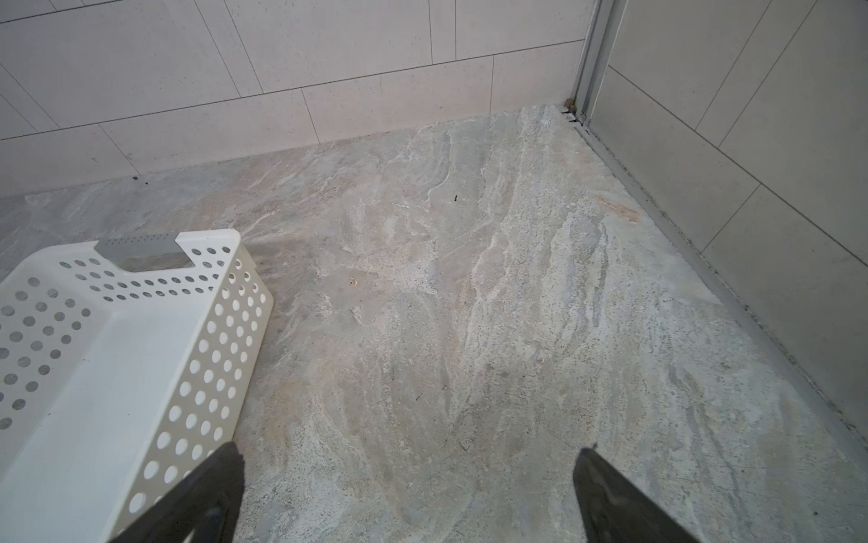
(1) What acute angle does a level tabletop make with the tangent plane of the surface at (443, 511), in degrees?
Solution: roughly 0°
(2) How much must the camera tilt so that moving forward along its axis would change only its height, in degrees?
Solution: roughly 40°
